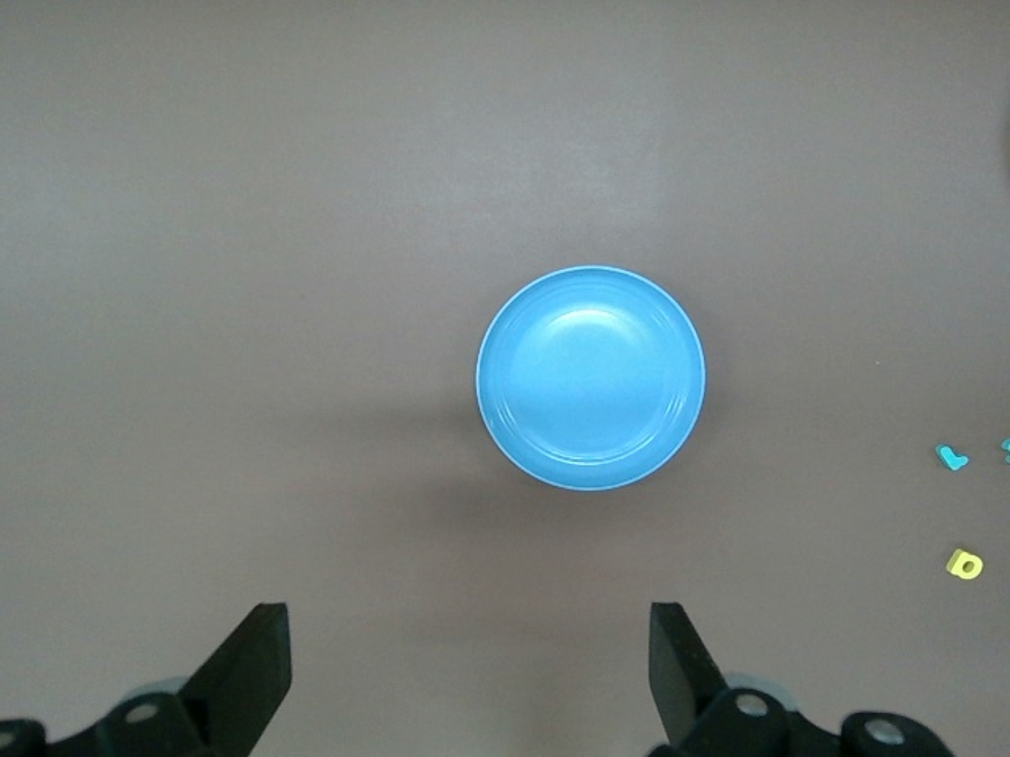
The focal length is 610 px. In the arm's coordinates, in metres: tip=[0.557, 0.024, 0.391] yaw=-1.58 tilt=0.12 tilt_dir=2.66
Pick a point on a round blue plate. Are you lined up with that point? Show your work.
Round blue plate: pixel (591, 361)
Where the gripper would land: (523, 368)
Gap right in the image ≈ 0.061 m
Gap up in the image ≈ 0.006 m
Image right, in the arm's axes = (cos(yaw), sin(yaw)) = (cos(-1.58), sin(-1.58)) = (-0.009, -1.000)
Image up, in the arm's axes = (-sin(yaw), cos(yaw)) = (1.000, -0.009)
Move = gap right × image right + gap up × image up = 0.061 × (-0.009, -1.000) + 0.006 × (1.000, -0.009) = (0.005, -0.061) m
Target = tip + move = (0.557, 0.024) + (0.005, -0.061) = (0.562, -0.037) m
Length of the move = √(0.005² + (-0.061)²) = 0.061 m
Lined up (within 0.02 m)? 0.061 ≥ 0.02, so no
